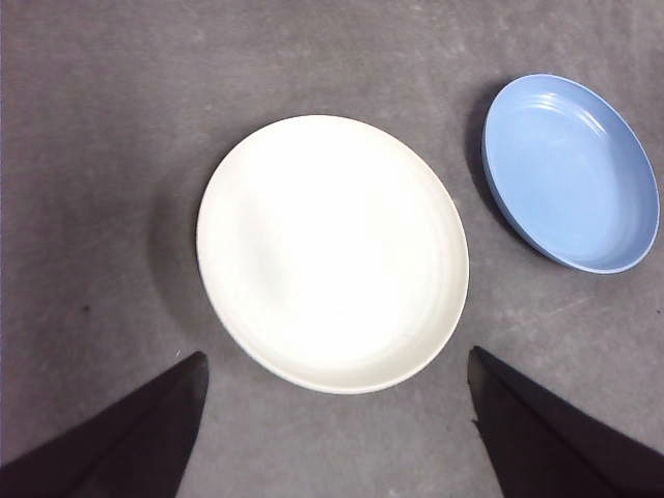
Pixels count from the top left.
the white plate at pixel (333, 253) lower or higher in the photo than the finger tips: higher
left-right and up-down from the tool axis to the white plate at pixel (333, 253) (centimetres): left by 1; down by 5
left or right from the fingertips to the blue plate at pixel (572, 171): right
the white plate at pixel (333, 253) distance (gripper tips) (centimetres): 23
